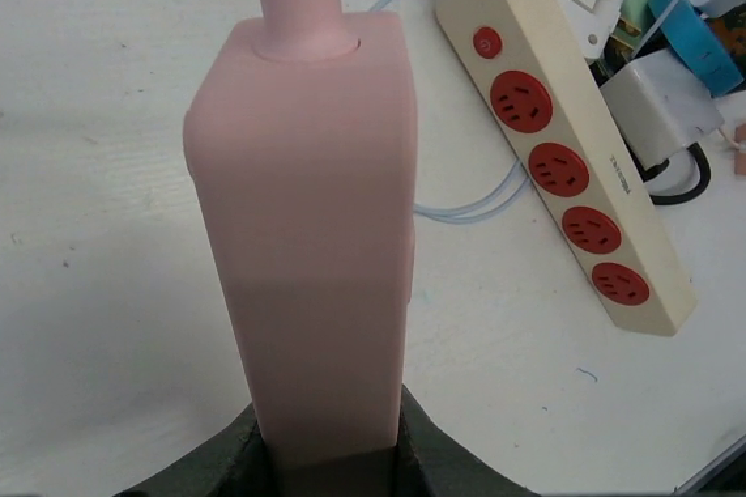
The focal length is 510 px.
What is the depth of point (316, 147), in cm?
6.3
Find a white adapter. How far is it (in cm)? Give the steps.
Pixel: (663, 109)
Endpoints: (635, 61), (685, 147)
Size in the image = sqrt((685 - 635)^2 + (147 - 61)^2) = 99 px
Actual size: about 5.5 cm
Distance from the camera = focal length * actual size / size in the image = 510 * 5.5 / 99 = 28.3 cm
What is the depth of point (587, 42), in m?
0.27
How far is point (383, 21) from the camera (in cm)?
8.1
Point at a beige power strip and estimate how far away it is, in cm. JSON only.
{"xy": [508, 32], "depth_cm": 24.3}
